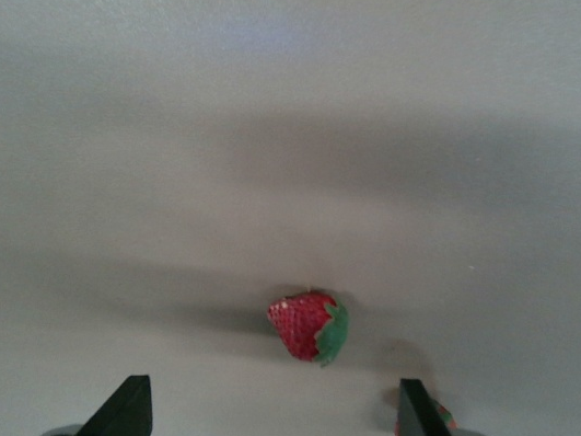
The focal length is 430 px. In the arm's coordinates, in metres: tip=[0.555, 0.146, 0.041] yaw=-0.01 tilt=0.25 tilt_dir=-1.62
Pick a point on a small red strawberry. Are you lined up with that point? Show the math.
Small red strawberry: pixel (310, 321)
Where the gripper would land: (283, 339)
Error right in the image ≈ 0.013 m
Error up in the image ≈ 0.009 m
Image right, in the arm's axes = (cos(yaw), sin(yaw)) = (cos(-0.01), sin(-0.01)) = (1.000, -0.010)
Image up, in the arm's axes = (-sin(yaw), cos(yaw)) = (0.010, 1.000)
Move = error right × image right + error up × image up = 0.013 × (1.000, -0.010) + 0.009 × (0.010, 1.000) = (0.013, 0.009) m
Target = tip + move = (0.555, 0.146) + (0.013, 0.009) = (0.568, 0.155) m
Distance to move = √(0.013² + 0.009²) = 0.016 m
Lined up (within 0.02 m)? 0.016 < 0.02, so yes
